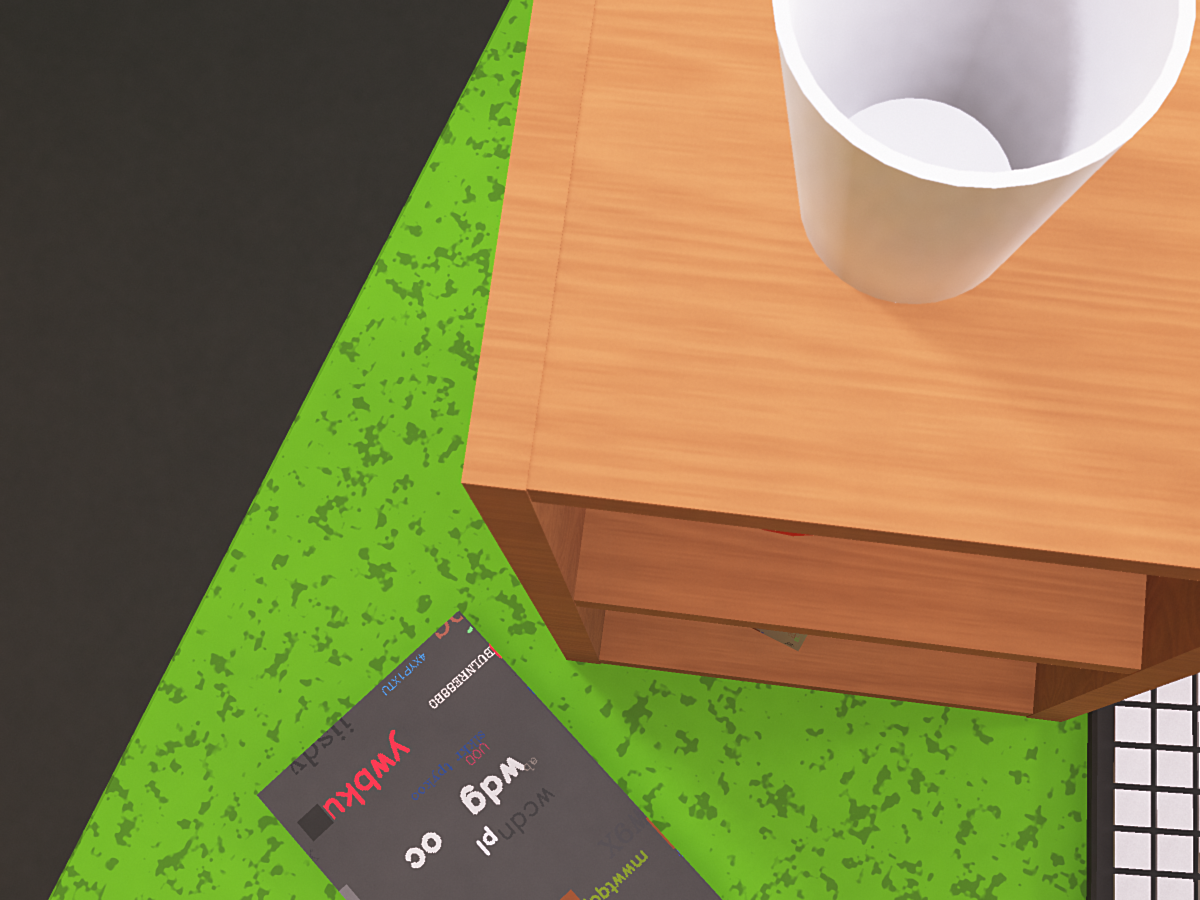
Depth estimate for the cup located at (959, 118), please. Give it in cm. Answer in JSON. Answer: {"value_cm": 45.6}
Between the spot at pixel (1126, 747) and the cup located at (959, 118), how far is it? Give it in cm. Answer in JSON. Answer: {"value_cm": 44.4}
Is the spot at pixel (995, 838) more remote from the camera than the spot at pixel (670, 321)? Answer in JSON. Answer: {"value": true}
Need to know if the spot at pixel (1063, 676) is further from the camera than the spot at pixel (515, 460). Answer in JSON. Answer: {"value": true}
